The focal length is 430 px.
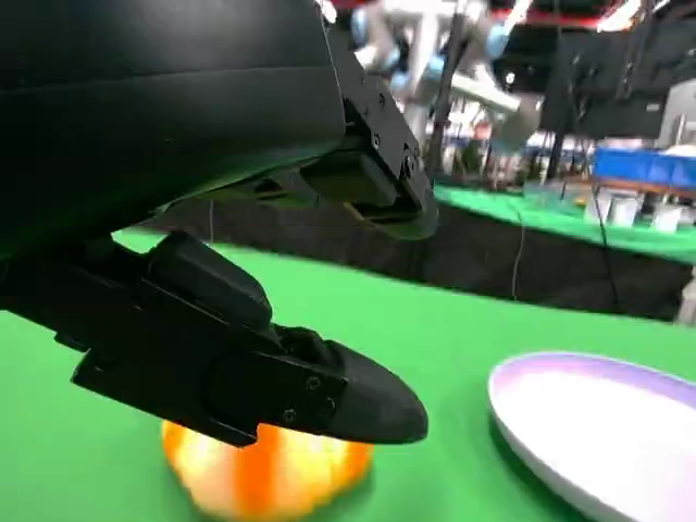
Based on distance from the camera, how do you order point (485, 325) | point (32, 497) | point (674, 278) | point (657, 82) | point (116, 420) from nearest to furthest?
point (32, 497) < point (116, 420) < point (485, 325) < point (674, 278) < point (657, 82)

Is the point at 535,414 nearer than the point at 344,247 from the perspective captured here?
Yes

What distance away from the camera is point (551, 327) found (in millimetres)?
476

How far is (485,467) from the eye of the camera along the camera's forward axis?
0.793 ft

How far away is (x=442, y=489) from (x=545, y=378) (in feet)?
0.51

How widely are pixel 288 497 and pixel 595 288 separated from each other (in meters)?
0.97

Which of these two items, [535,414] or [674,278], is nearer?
[535,414]

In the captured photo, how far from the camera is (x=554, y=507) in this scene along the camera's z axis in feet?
0.71

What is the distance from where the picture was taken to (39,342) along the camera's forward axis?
31.4 cm

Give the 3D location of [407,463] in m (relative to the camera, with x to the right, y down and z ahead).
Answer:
(0.030, 0.113, 0.238)

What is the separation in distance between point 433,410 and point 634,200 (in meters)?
0.93

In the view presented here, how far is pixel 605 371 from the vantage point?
1.124 ft

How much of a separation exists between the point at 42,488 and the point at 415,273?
0.82 meters

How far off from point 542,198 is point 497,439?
1.13 metres

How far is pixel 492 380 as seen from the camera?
0.966 feet

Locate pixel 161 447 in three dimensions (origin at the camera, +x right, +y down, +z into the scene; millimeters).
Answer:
(-102, 98, 225)

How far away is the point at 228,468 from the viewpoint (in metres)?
0.17

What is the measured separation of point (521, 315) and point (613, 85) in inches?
92.83

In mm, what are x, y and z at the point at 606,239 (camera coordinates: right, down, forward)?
(555, -51, 936)

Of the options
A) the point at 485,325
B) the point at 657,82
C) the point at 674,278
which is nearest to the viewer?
the point at 485,325

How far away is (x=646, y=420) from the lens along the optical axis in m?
0.30

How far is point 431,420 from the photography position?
28.1cm

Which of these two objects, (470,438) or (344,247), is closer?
(470,438)
